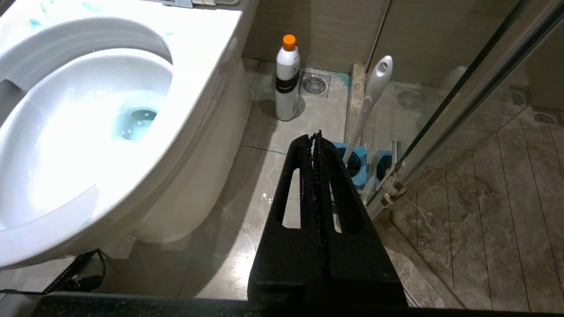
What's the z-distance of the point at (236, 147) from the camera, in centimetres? 81.2 cm
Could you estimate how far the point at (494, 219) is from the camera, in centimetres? 73.0 cm
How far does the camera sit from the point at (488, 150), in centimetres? 85.9 cm
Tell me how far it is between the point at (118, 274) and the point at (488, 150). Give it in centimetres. 108.1 cm
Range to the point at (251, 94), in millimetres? 900 mm
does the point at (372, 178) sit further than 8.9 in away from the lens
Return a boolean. True
